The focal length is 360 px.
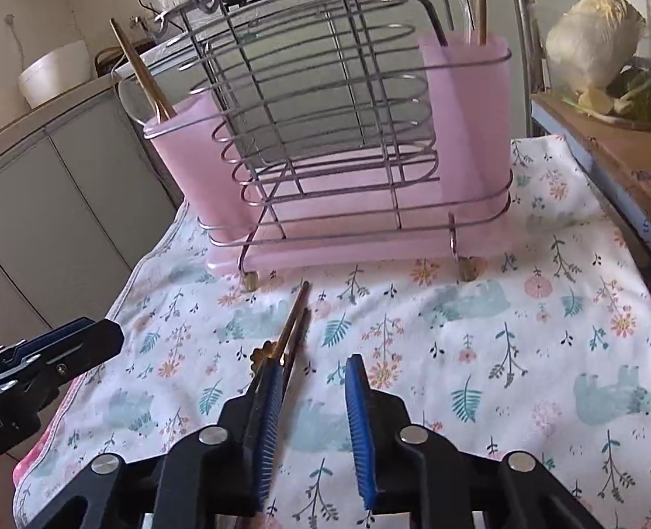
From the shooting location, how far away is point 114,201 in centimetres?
104.5

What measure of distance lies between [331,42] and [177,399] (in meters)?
1.00

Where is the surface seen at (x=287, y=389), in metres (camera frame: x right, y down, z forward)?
(-0.026, 0.087, 0.240)

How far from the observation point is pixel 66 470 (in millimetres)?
207

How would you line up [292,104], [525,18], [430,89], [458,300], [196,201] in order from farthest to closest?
[292,104] → [525,18] → [196,201] → [458,300] → [430,89]

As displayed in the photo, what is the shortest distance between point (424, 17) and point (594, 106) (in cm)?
66.5

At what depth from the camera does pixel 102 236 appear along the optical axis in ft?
3.23

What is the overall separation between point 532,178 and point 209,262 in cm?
33.9

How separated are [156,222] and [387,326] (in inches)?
48.58

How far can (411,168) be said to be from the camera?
321mm

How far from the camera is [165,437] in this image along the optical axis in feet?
0.73

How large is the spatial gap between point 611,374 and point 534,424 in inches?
2.55

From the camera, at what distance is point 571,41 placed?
31.7cm

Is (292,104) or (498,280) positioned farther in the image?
(292,104)

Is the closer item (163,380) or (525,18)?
(163,380)

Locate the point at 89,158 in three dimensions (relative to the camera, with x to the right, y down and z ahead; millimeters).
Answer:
(-743, -342, 927)

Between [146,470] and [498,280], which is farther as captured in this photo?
[498,280]

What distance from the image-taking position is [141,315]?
0.34m

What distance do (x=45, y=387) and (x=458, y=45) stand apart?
10.63 inches

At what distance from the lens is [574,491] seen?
12.9cm

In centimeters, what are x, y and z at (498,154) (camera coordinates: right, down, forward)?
(11.6, -7.4, 21.3)

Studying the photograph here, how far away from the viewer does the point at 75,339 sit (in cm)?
13.7

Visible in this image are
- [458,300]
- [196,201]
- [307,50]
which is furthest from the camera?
[307,50]
